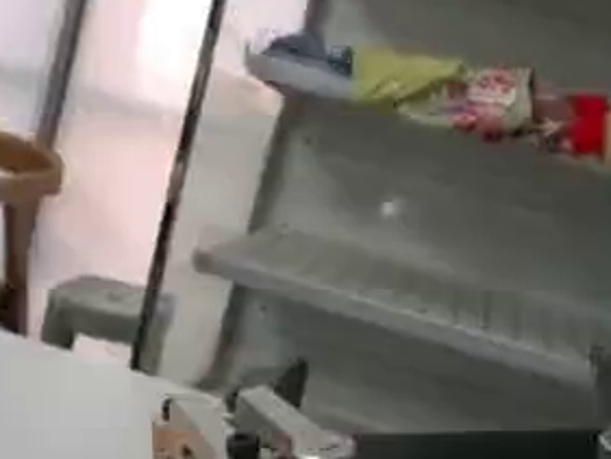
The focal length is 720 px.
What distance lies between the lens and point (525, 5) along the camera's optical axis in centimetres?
149.8

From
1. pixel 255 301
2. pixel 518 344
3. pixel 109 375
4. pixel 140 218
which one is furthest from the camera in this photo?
pixel 140 218

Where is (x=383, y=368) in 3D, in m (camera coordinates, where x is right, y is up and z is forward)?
(0.179, -0.312, 1.619)

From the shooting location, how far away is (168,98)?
1985 mm

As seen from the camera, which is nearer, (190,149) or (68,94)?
(190,149)

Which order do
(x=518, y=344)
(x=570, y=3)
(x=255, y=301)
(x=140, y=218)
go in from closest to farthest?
(x=518, y=344), (x=570, y=3), (x=255, y=301), (x=140, y=218)

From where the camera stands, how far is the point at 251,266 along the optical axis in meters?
1.345

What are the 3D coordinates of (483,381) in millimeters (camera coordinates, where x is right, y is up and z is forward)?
(394, -337, 1558)

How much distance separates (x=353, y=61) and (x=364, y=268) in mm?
445

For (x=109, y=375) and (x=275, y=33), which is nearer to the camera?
(x=109, y=375)

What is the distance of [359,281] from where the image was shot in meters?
1.389

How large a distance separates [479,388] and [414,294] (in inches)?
13.10

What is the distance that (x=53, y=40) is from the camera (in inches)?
81.60

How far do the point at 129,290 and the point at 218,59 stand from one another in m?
0.801

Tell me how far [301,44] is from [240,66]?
117 millimetres

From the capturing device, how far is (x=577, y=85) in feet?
4.872

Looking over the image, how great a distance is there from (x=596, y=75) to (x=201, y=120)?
0.845 metres

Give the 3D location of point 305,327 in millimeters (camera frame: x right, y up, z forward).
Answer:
(6, -221, 1662)

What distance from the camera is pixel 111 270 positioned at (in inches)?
81.29

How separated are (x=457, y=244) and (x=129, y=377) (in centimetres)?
107.0

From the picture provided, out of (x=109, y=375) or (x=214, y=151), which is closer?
(x=109, y=375)

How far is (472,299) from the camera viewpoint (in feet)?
4.748

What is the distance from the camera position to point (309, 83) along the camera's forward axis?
1.275 meters
